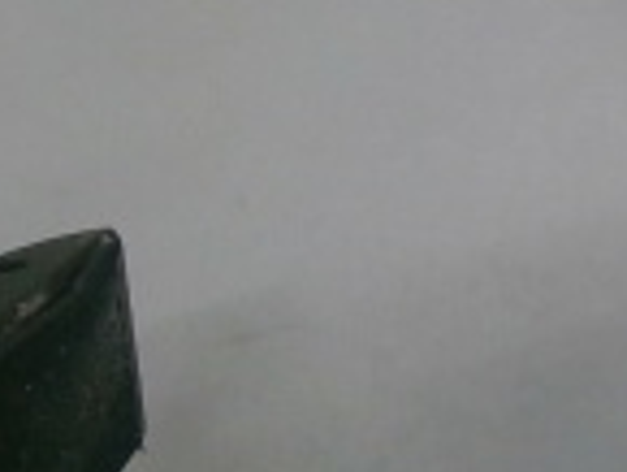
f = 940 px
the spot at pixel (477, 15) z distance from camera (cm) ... 16.2
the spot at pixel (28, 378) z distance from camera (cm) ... 7.9
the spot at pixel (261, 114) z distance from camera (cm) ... 15.5
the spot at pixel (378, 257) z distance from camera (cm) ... 13.5
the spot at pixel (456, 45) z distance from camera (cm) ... 15.8
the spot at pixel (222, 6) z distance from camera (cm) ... 17.2
